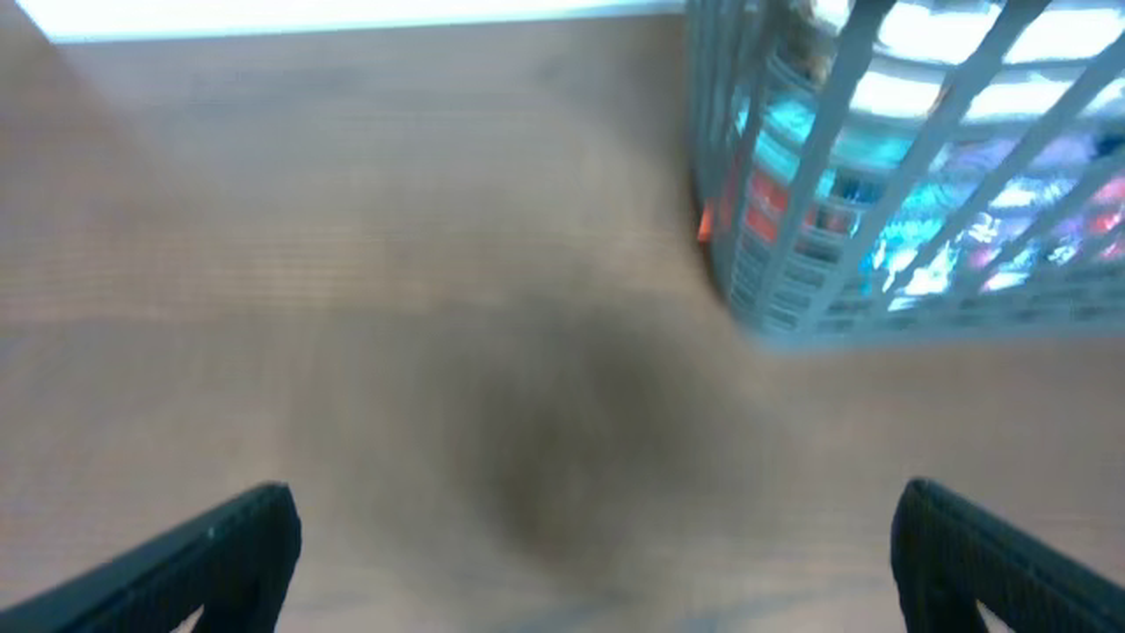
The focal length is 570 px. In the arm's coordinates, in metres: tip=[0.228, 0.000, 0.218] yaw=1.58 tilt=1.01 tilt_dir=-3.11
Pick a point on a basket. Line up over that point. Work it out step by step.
Basket: pixel (907, 148)
Where the gripper would land: (579, 618)
Offset right in the image ≈ 0.115 m
Offset up in the image ≈ 0.130 m
Image right, in the arm's axes = (cos(yaw), sin(yaw)) = (cos(1.58), sin(1.58)) = (-0.009, 1.000)
Image up, in the arm's axes = (-sin(yaw), cos(yaw)) = (-1.000, -0.009)
Move = offset right * image right + offset up * image up = 0.115 * (-0.009, 1.000) + 0.130 * (-1.000, -0.009) = (-0.131, 0.114) m
Goal = tip + move = (0.228, 0.000) + (-0.131, 0.114) = (0.097, 0.114) m
Length of the move = sqrt((-0.131)^2 + 0.114^2) = 0.174 m
Lined up before the move (within 0.02 m)? 0.174 >= 0.02, so no
